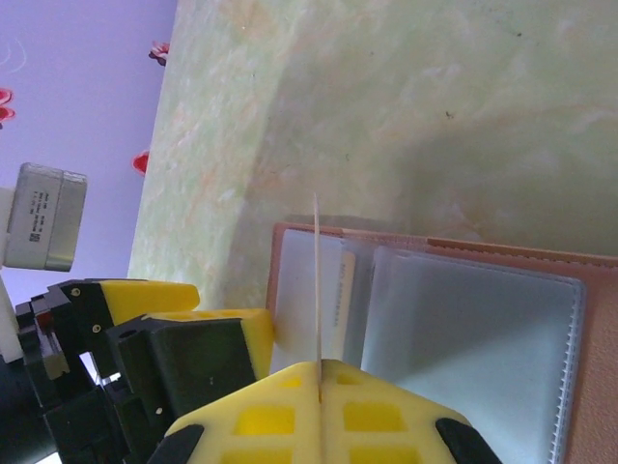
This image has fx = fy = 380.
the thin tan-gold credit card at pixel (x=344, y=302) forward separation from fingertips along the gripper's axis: 57mm
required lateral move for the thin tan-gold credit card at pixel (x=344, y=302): right
